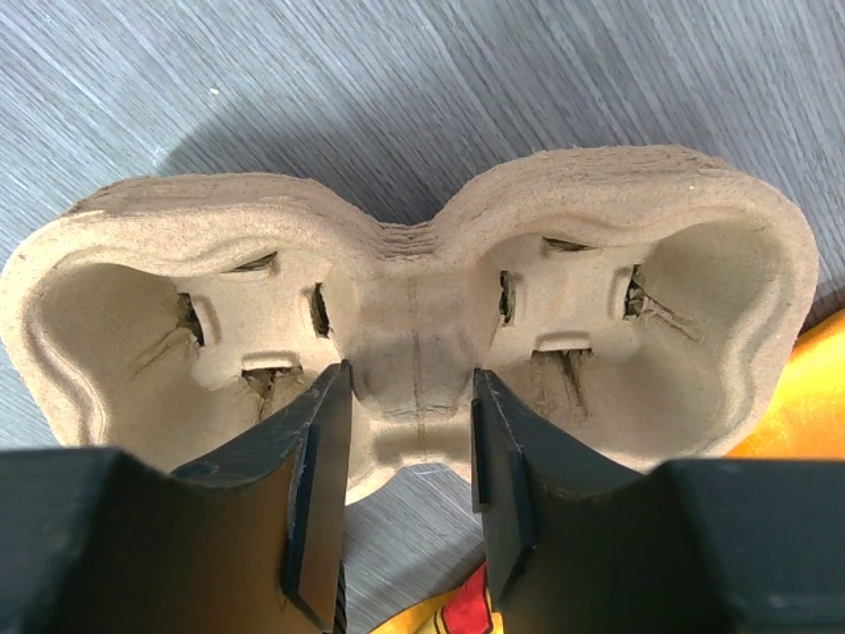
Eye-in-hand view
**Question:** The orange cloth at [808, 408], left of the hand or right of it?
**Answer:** right

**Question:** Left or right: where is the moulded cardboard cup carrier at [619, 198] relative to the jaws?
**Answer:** right

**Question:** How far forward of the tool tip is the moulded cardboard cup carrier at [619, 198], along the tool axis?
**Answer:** 1.9 centimeters

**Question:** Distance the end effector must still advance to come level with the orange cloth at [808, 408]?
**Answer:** 3.2 centimeters

